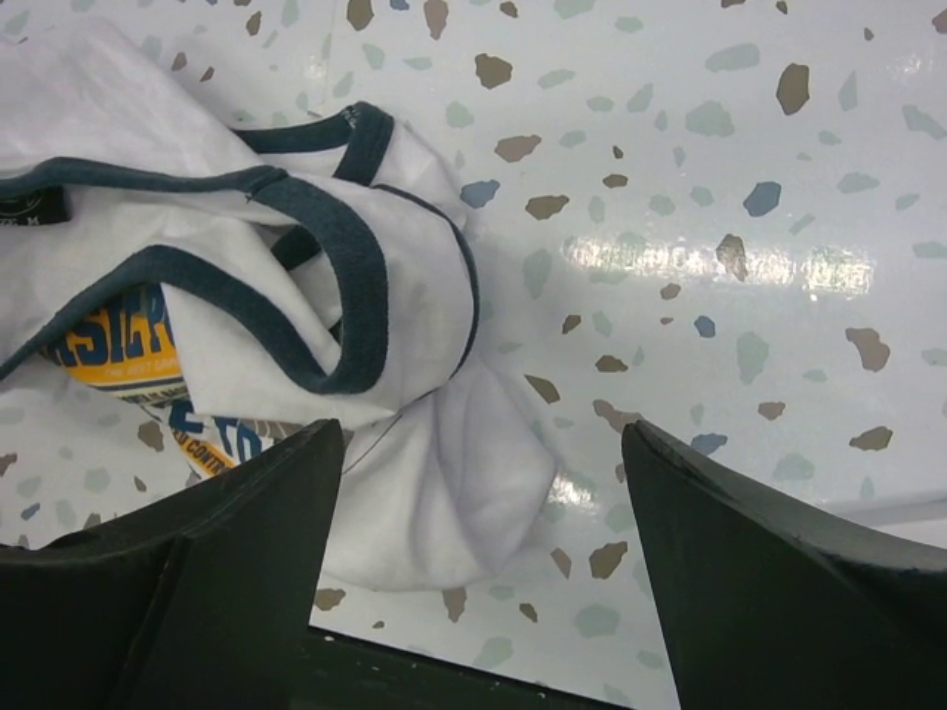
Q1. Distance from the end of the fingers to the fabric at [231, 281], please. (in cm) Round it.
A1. 13

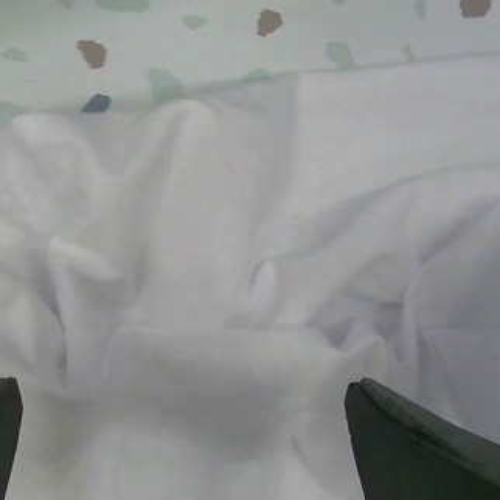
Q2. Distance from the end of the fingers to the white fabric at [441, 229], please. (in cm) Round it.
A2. 14

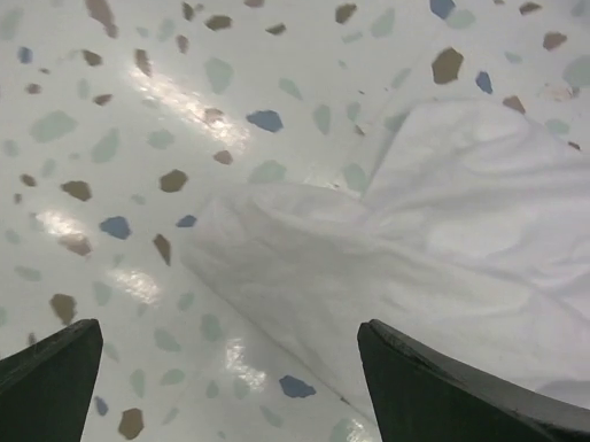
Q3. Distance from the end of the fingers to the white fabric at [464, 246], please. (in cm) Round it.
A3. 15

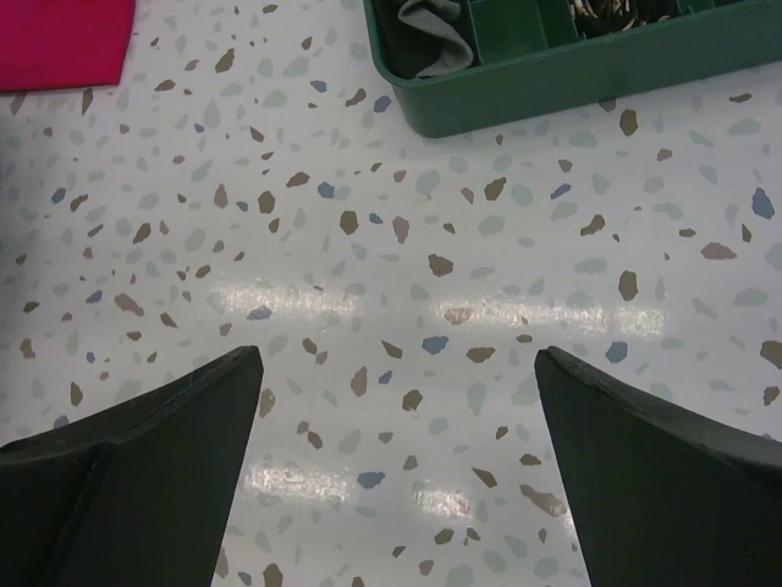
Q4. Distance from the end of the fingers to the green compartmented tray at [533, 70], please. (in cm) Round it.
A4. 23

